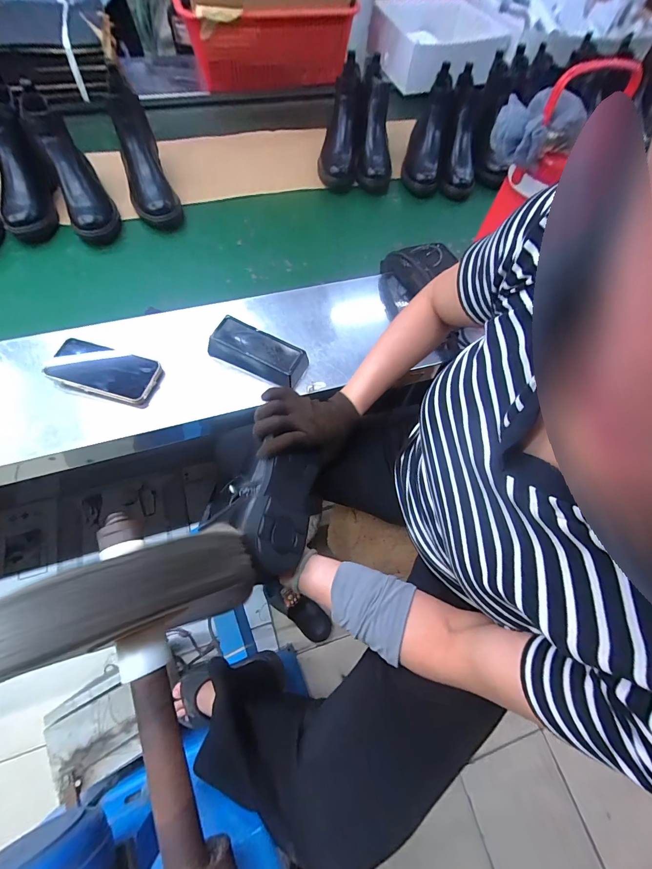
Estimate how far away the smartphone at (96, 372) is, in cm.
53.6
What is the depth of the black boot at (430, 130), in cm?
86.7
